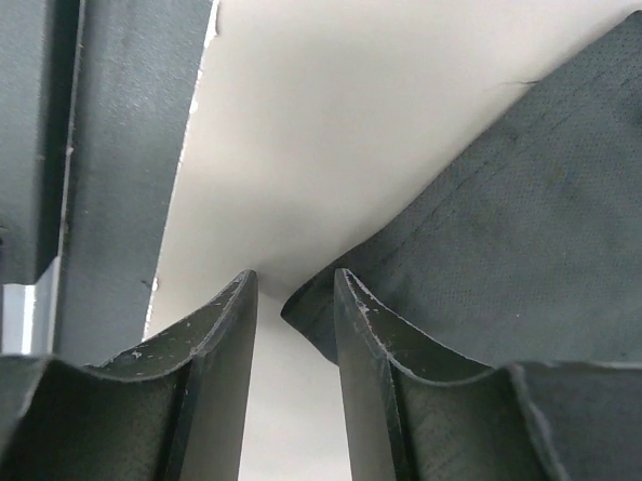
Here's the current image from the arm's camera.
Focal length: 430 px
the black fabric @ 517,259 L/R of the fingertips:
right
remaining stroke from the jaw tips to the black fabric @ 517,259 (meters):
0.009
